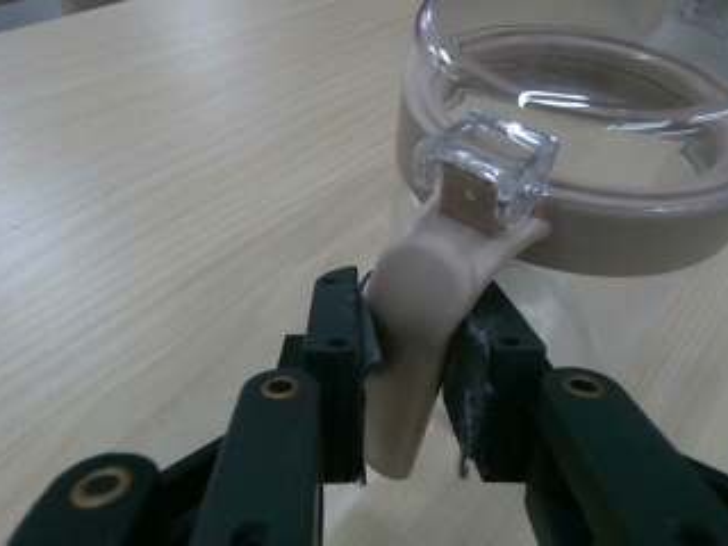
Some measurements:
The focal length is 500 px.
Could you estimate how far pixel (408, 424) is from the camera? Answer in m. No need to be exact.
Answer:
0.10
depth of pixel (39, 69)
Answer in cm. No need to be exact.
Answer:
31
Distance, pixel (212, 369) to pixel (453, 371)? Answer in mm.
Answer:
105
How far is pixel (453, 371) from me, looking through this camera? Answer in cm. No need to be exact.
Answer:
9
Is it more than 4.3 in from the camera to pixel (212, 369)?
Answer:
yes
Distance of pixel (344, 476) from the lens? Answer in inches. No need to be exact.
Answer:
3
